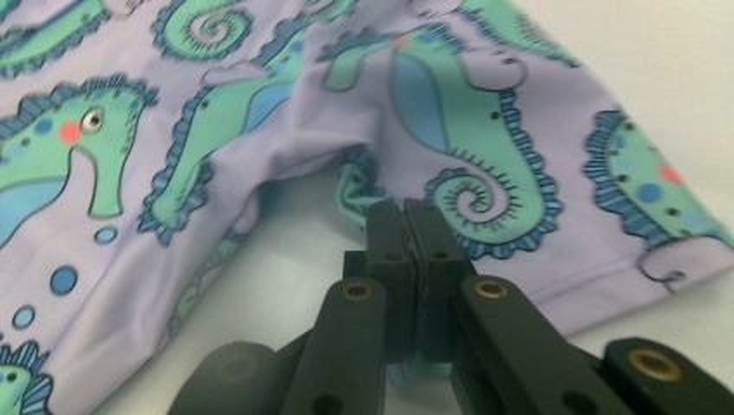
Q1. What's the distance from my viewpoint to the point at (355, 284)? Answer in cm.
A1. 7.2 centimetres.

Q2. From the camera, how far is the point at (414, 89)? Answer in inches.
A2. 4.6 inches.

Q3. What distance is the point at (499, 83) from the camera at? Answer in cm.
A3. 11.2 centimetres.

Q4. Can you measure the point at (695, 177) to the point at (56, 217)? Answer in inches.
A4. 8.5 inches.

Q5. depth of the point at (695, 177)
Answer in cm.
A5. 13.0 centimetres.

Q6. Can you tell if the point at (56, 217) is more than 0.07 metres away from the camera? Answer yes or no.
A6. Yes.

